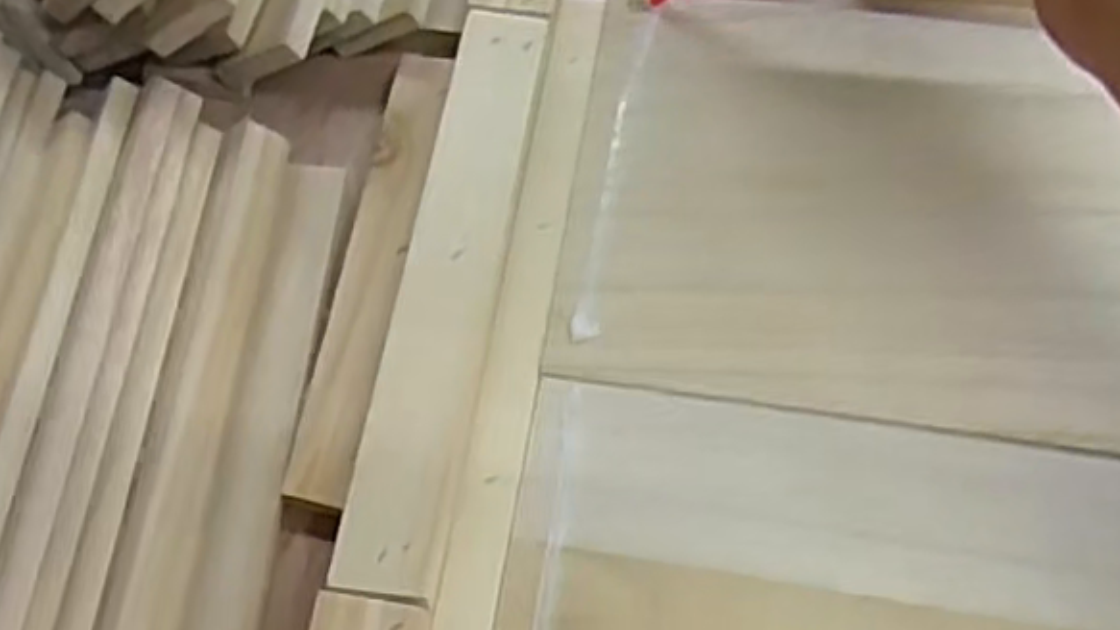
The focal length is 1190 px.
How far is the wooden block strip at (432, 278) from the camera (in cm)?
33.8
